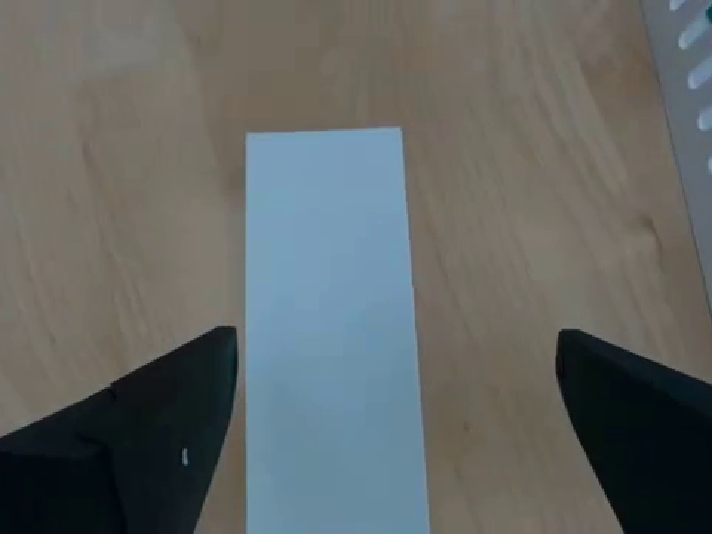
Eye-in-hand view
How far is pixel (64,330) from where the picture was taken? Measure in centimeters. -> Looks like 15.1 centimeters.
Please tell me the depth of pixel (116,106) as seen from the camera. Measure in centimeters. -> About 16.5 centimeters.
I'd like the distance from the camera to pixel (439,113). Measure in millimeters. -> Roughly 172 millimeters from the viewpoint.
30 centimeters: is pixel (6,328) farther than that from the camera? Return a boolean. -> false
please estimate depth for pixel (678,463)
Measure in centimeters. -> That's 7.1 centimeters.
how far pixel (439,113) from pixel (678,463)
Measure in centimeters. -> Close to 13.2 centimeters.
